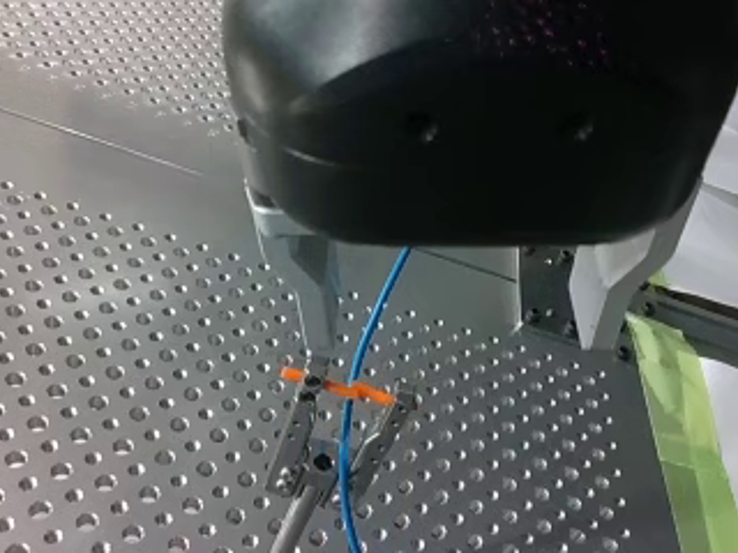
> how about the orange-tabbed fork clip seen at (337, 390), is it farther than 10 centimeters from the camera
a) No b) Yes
b) Yes
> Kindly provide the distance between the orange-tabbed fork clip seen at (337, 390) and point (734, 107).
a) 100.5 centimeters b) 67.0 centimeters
a) 100.5 centimeters
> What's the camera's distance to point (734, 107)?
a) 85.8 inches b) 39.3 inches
b) 39.3 inches
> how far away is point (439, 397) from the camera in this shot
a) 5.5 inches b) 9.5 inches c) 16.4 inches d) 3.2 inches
c) 16.4 inches
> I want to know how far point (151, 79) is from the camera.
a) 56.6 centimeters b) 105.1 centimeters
a) 56.6 centimeters
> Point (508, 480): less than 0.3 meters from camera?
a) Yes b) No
b) No
